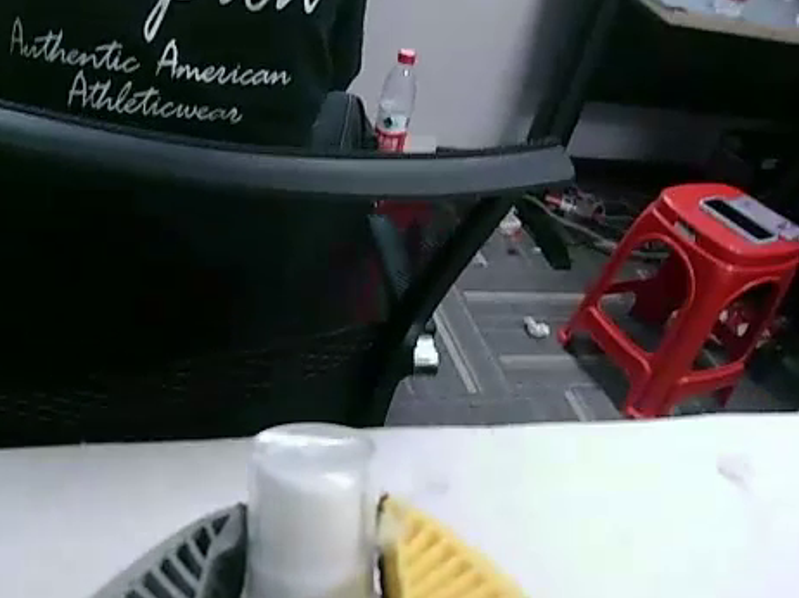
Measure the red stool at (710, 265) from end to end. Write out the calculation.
True span ≈ 47.0 cm
Edges: (629, 387), (755, 200)
Apparent span = √((755 − 629)² + (387 − 200)²) = 225 px
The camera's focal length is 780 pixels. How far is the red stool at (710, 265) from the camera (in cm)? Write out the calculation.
Depth = focal length × true span / apparent span = 780 × 47.0 / 225 = 162.9 cm
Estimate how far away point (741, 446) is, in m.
0.626
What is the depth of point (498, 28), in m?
2.062
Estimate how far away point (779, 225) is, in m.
1.629
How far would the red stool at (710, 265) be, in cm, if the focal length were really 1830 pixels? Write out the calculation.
Depth = focal length × true span / apparent span = 1830 × 47.0 / 225 = 382.3 cm
